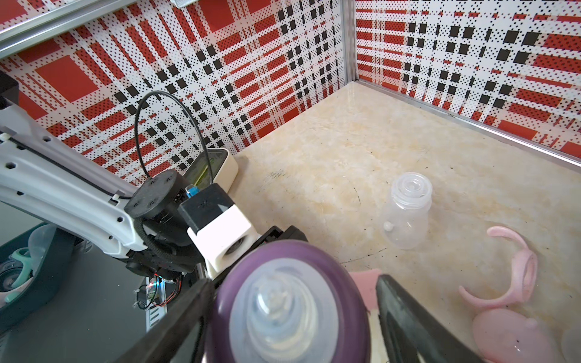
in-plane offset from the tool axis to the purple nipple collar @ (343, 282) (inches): right 0.8 and up 0.5
